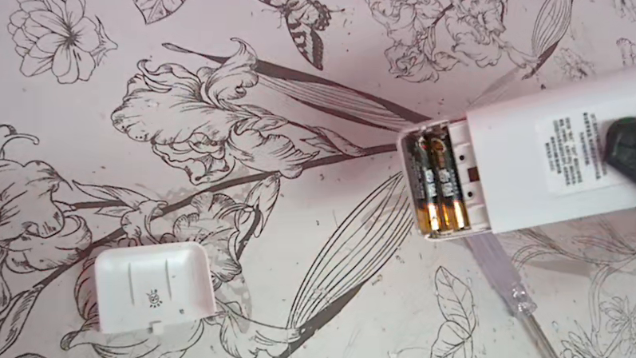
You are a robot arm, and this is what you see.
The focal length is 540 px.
For the white remote control to end up at the white battery cover seen at (152, 288), does it shift right or left? Left
Tell me if the white battery cover seen at (152, 288) is up or down from the white remote control in this photo. Down
Is the white battery cover seen at (152, 288) too wide for fingers limited to a 30 mm opening? True or false? True
